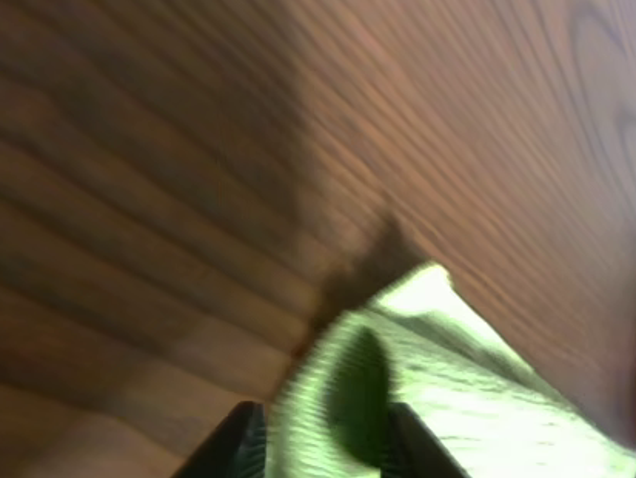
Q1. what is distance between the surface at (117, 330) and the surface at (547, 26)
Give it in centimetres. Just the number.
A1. 24

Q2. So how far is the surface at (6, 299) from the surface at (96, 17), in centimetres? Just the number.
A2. 6

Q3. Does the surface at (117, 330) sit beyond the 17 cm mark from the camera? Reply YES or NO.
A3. NO.

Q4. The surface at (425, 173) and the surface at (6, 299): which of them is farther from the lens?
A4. surface at (425, 173)

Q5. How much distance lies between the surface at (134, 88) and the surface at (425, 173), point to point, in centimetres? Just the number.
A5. 11

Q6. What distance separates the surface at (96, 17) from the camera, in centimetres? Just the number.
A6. 10

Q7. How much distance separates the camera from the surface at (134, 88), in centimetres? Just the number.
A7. 10

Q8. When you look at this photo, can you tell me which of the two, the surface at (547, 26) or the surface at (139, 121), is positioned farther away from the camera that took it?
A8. surface at (547, 26)

